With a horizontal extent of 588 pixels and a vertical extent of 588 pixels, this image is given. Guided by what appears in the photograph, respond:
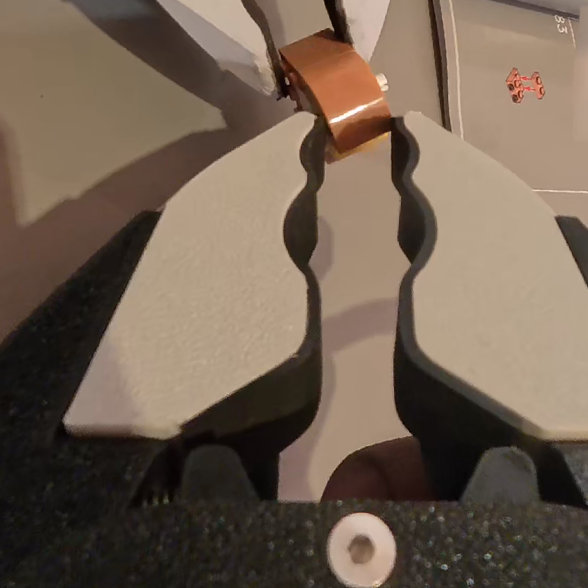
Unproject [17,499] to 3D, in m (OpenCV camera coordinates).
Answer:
(-0.027, 0.019, 0.066)

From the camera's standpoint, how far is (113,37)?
17.1cm

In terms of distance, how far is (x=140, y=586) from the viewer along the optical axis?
0.056 meters

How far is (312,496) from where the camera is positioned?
7.72 inches

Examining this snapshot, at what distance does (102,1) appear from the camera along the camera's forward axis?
6.69 inches

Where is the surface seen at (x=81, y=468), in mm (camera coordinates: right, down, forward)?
(-21, 17, 68)

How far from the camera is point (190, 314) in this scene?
81 mm

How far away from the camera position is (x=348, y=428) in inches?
7.93

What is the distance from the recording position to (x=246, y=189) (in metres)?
0.100

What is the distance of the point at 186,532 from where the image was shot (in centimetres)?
5.8

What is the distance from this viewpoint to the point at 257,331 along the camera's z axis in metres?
0.079
